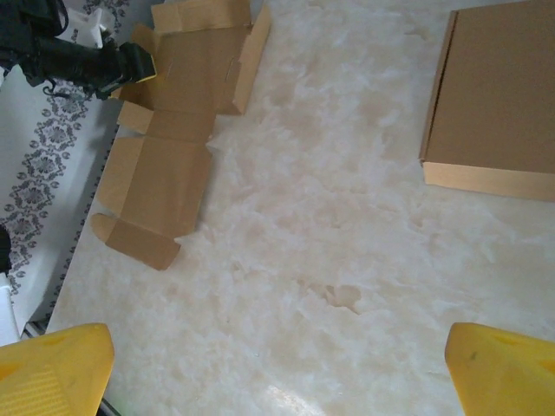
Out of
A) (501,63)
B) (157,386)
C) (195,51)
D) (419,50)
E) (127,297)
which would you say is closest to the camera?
(501,63)

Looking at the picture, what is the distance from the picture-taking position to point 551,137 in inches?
10.23

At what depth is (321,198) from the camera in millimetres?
405

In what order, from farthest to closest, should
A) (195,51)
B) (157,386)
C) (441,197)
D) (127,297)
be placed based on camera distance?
1. (195,51)
2. (127,297)
3. (157,386)
4. (441,197)

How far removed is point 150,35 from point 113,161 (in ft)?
0.82

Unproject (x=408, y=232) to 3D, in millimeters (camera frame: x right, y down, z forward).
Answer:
(134, 21, 347)

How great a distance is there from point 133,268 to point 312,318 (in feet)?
1.04

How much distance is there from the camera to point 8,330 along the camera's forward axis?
38.9 centimetres

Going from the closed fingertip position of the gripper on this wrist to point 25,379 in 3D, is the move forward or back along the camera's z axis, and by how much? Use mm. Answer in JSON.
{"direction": "back", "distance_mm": 30}

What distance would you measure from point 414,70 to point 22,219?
682 millimetres

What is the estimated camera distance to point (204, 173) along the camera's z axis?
49.9 cm

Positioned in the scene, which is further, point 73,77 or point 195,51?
point 195,51

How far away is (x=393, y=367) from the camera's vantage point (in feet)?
1.07

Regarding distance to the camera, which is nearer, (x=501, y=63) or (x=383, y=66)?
(x=501, y=63)

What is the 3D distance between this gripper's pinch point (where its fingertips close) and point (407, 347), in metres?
0.28

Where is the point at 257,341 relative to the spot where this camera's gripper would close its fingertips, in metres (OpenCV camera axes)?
(-0.025, 0.120, 0.313)

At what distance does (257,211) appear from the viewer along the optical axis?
1.464 ft

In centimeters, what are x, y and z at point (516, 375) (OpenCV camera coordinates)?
(4.8, 3.3, 6.8)

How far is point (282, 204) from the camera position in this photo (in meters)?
0.43

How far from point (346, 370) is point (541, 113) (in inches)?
11.39

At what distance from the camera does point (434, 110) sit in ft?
1.01

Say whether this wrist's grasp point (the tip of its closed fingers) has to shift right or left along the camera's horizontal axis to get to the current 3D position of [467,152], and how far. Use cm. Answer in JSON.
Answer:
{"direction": "right", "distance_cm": 15.9}

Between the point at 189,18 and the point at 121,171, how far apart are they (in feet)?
0.96

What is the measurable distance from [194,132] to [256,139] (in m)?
0.12

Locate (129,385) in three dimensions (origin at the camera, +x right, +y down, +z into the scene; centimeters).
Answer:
(-21.6, 25.3, 49.3)

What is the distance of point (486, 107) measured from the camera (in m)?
0.29

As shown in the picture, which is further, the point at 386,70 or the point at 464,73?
the point at 386,70
